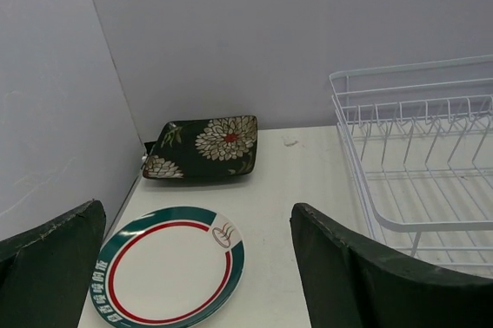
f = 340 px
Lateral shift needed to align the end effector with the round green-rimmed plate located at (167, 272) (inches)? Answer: About 1.9 in left, I think.
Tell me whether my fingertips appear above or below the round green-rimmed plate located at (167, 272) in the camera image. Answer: The fingertips appear above the round green-rimmed plate located at (167, 272) in the camera image.
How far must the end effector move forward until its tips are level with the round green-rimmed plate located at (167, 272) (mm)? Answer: 94 mm from the fingertips.
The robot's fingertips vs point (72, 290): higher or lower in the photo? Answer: In the photo, the robot's fingertips appear higher than point (72, 290).
